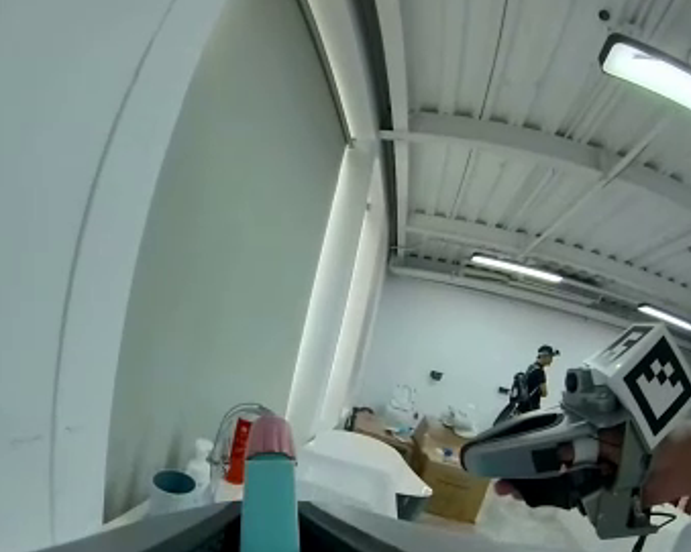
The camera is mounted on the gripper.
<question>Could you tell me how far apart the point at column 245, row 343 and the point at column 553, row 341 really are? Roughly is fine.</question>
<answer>about 525 cm</answer>
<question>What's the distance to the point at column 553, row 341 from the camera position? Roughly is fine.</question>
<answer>about 465 cm</answer>
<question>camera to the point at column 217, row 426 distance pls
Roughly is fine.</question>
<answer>about 89 cm</answer>
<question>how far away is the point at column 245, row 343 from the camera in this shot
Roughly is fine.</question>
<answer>about 105 cm</answer>
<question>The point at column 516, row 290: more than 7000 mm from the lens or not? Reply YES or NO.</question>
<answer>NO</answer>
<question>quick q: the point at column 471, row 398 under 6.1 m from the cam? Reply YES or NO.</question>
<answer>YES</answer>
